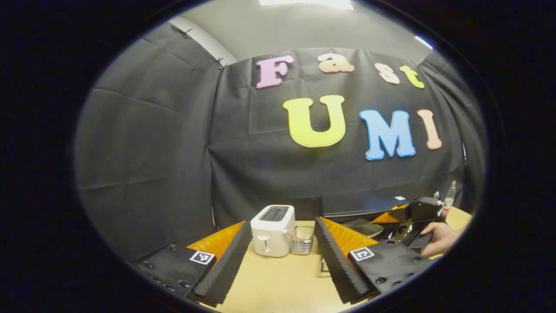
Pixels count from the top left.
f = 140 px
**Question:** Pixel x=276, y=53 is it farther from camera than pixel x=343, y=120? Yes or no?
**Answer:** Yes.

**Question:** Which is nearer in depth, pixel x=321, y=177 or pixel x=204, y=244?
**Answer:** Pixel x=204, y=244.

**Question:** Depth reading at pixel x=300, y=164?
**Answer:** 72.2 centimetres.

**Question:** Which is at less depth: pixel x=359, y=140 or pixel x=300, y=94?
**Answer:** Pixel x=359, y=140.

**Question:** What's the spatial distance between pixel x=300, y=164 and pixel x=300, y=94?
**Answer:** 49.1 centimetres.

